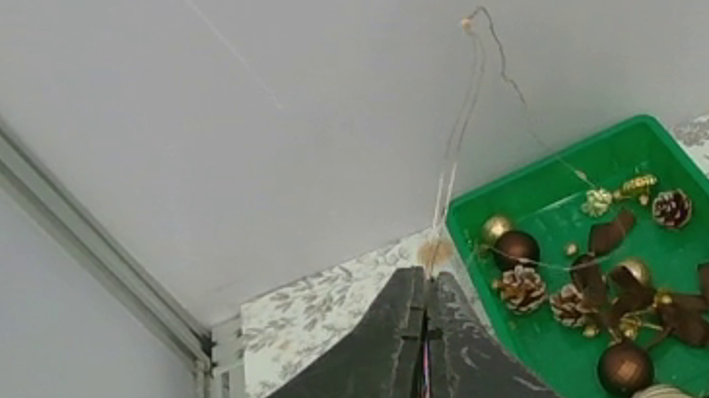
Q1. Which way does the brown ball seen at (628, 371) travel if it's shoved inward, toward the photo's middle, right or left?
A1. Left.

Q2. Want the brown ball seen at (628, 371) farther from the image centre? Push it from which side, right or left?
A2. Left.

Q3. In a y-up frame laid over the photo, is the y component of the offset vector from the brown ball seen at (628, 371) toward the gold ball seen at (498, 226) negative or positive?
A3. Positive.

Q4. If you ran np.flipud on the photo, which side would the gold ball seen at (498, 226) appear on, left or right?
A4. Right.

